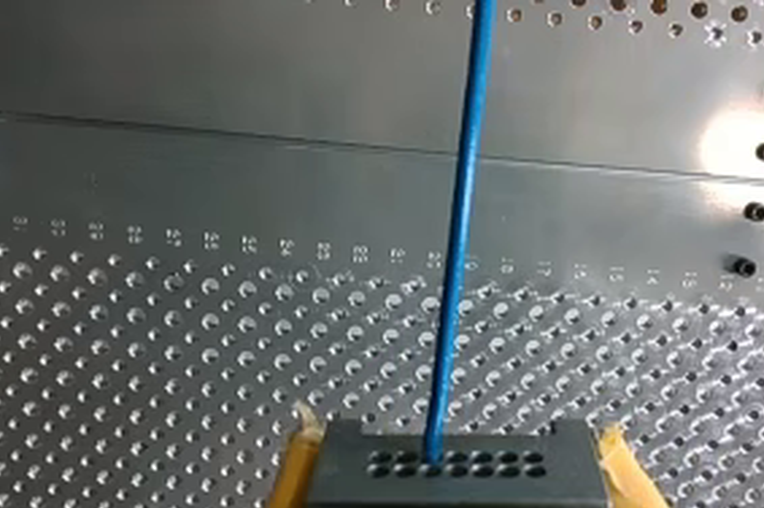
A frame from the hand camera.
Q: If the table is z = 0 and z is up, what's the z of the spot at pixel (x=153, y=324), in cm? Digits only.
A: 0.0
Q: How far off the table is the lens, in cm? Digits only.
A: 43.2
